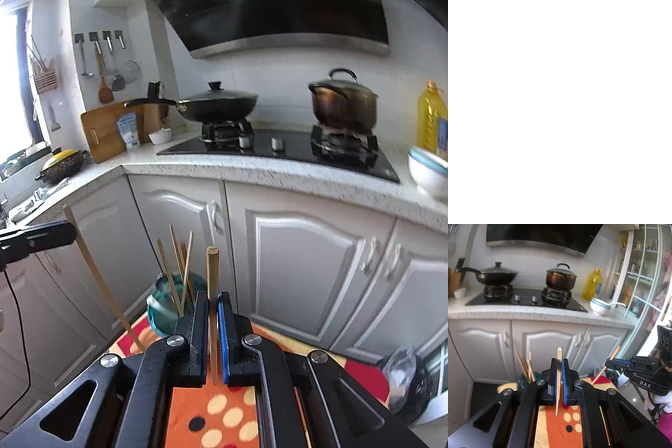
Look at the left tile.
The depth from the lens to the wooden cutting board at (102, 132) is 0.846m.
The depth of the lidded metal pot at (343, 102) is 0.439m.
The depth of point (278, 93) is 0.825m.
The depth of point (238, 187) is 0.543m.
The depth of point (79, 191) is 0.594m.
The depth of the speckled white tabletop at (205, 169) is 0.535m.
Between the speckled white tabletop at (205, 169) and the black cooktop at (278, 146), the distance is 0.203m.
